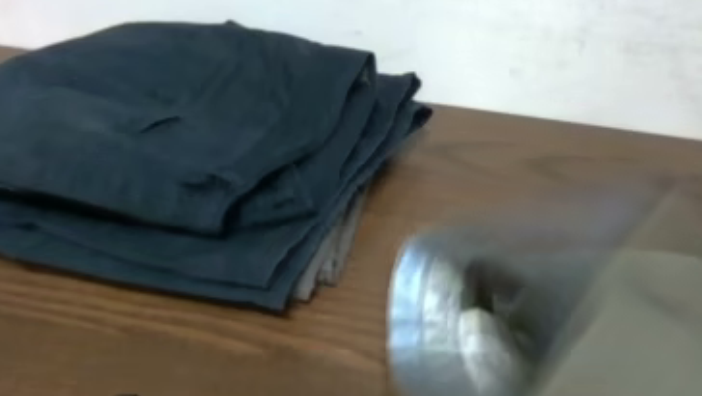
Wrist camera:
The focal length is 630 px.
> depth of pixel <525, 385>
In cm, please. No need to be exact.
31 cm
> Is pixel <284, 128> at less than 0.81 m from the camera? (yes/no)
yes
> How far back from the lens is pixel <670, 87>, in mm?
544 mm
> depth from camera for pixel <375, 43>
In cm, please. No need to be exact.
59 cm
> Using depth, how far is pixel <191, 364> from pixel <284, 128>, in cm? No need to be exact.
17 cm
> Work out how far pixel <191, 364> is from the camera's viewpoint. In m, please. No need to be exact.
0.32 m
